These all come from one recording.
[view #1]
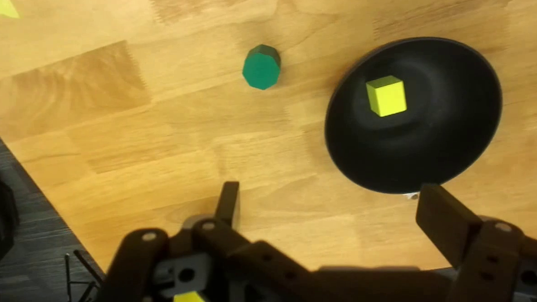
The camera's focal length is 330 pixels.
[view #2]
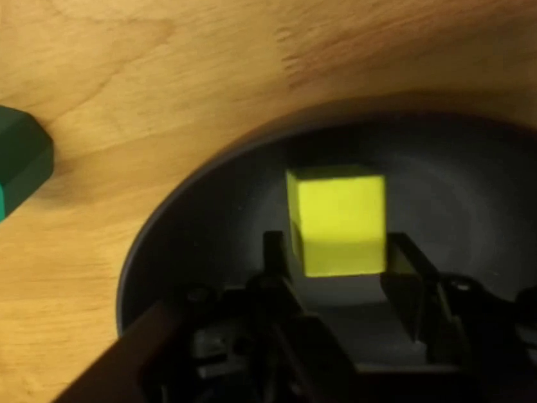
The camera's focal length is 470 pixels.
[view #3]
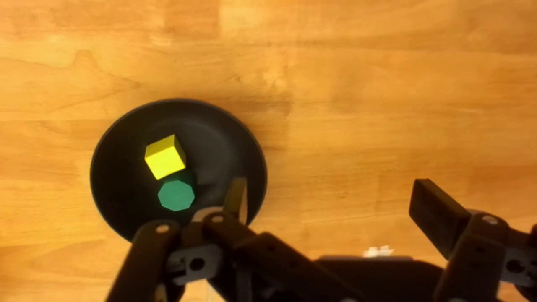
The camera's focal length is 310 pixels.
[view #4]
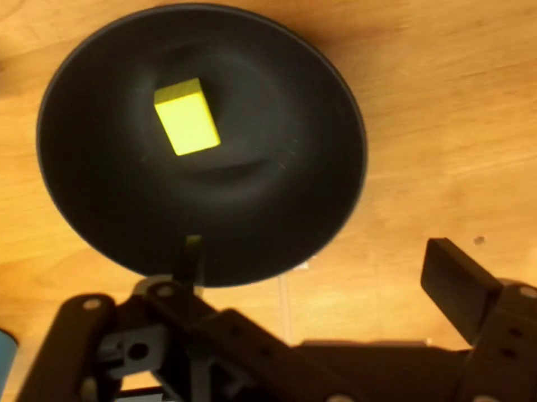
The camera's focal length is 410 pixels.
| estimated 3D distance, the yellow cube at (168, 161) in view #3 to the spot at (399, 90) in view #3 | 0.284 m |
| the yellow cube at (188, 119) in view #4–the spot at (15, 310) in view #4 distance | 0.294 m |
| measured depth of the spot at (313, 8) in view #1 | 0.352 m |
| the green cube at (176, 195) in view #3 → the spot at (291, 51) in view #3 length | 0.205 m |
